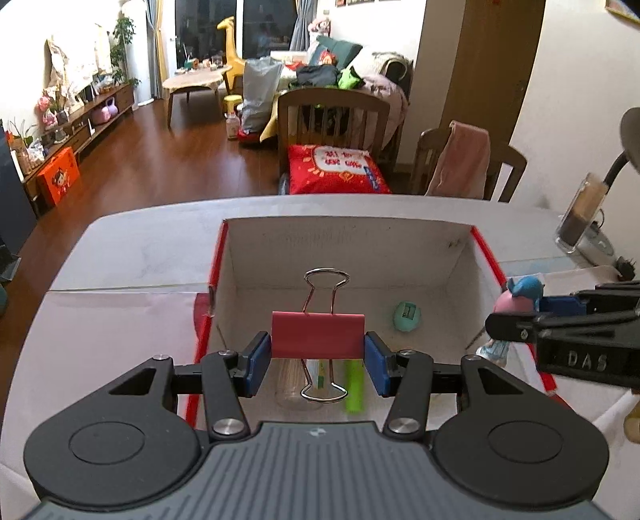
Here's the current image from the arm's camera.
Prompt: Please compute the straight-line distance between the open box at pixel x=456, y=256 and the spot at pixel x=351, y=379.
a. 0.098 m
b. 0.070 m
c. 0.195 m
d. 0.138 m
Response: c. 0.195 m

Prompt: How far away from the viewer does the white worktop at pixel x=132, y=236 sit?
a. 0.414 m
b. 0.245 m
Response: a. 0.414 m

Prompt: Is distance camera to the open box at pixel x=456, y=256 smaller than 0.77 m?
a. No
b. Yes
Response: b. Yes

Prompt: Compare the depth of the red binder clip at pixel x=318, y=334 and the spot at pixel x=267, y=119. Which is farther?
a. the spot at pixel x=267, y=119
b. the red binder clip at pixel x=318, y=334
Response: a. the spot at pixel x=267, y=119

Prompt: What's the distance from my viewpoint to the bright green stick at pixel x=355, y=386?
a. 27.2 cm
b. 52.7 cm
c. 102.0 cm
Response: a. 27.2 cm

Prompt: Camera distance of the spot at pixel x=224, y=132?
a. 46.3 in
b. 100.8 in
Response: b. 100.8 in

